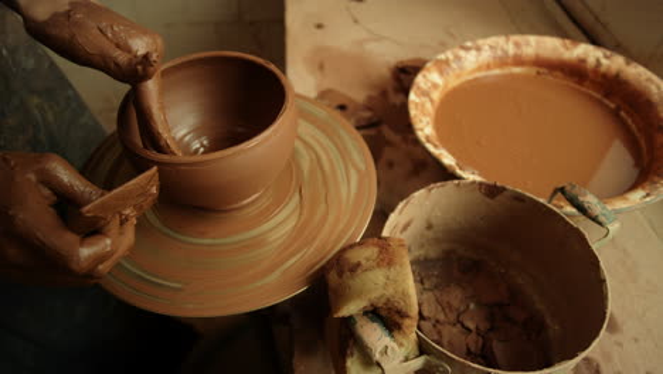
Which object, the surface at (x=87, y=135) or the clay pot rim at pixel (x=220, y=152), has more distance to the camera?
surface at (x=87, y=135)
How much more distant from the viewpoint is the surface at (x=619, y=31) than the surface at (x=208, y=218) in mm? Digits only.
237
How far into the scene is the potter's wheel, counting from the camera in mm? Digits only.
542
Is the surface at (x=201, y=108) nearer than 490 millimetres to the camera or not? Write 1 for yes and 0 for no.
0
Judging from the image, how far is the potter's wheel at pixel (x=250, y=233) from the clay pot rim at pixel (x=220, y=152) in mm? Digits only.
97
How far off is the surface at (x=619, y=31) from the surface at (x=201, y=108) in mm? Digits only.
588
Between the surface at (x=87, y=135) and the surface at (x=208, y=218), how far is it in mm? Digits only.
317
